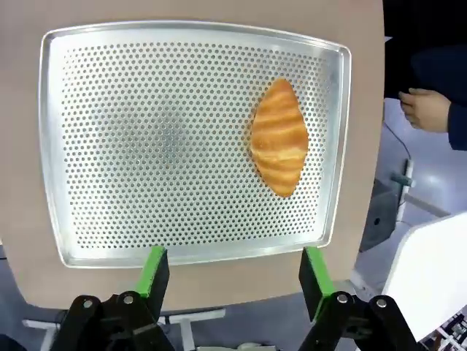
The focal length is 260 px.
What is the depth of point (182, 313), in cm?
147.3
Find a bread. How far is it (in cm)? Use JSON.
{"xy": [279, 140], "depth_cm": 29.3}
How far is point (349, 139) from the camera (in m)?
0.371
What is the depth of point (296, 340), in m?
1.818
